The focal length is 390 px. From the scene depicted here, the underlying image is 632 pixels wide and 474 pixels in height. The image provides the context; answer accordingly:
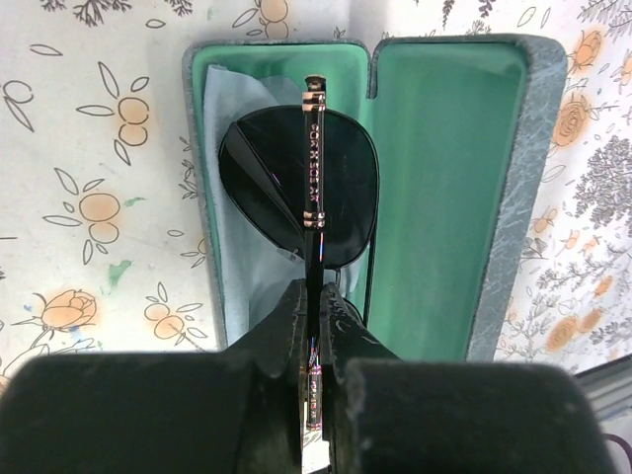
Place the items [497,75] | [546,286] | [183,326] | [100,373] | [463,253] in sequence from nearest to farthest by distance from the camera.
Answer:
[100,373] → [497,75] → [463,253] → [183,326] → [546,286]

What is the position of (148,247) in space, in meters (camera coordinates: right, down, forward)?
(-0.066, 0.003, 0.151)

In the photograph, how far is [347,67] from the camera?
0.14 meters

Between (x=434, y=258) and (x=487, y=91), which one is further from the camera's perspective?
(x=434, y=258)

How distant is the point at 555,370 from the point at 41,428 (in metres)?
0.04

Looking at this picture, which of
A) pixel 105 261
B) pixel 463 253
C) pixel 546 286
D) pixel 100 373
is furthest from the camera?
pixel 546 286

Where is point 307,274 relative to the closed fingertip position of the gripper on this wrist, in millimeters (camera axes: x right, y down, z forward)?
(-1, -8, -18)

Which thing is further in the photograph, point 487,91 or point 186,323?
point 186,323

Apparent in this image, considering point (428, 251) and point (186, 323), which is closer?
point (428, 251)

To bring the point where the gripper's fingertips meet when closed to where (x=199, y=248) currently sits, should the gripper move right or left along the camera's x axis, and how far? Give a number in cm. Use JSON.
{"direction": "left", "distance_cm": 4.7}

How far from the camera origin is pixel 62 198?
131mm

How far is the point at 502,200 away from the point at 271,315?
69 millimetres

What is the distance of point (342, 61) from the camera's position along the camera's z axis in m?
0.14

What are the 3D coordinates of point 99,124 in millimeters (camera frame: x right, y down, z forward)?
(-73, -39, 127)

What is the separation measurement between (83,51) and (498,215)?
13.3cm

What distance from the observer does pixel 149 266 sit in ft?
0.51

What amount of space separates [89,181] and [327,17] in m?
0.10

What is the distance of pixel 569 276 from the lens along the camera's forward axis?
0.31 metres

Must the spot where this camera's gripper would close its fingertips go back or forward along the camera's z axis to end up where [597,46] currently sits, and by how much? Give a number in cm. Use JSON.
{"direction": "forward", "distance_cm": 6.5}

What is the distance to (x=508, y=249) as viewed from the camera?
0.11 metres

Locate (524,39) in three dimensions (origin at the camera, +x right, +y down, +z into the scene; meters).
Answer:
(0.049, -0.048, 0.090)

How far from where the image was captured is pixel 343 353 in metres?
0.08

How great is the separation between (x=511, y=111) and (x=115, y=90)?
119 mm

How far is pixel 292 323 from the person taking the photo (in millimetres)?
101

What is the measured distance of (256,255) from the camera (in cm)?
16.1

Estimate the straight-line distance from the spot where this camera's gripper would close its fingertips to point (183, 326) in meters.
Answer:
0.07

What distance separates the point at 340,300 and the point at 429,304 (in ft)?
0.14
